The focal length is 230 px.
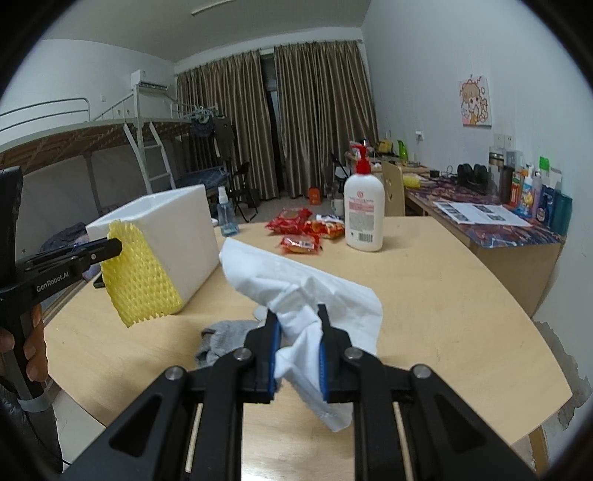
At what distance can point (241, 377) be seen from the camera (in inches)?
2.74

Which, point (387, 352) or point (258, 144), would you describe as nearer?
point (387, 352)

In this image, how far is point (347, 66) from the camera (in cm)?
262.1

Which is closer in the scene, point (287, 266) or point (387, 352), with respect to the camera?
point (287, 266)

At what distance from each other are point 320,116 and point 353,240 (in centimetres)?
337.1

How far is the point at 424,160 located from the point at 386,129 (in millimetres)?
1285

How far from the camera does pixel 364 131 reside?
3.090m

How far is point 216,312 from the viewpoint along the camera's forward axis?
0.308 meters

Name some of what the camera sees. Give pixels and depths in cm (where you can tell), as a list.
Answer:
- crumpled white cloth [307,292]: 11.4 cm
- foam box [181,229]: 32.0 cm
- yellow foam net [143,281]
- small spray bottle [224,218]: 55.3 cm
- round wooden table [444,288]: 29.6 cm
- grey sock [225,336]: 23.4 cm

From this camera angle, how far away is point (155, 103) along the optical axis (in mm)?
2558

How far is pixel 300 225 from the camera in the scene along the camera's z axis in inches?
20.86

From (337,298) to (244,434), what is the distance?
15.5 cm

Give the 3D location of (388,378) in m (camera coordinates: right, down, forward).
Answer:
(0.033, 0.046, 0.068)

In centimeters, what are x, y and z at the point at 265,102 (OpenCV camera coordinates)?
(-50.1, -240.4, 305.0)

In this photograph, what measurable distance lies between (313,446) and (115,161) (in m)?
3.286

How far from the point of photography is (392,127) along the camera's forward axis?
231.9 centimetres

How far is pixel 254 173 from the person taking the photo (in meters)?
3.590

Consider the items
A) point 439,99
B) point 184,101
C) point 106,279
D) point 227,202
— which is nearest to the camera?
point 106,279
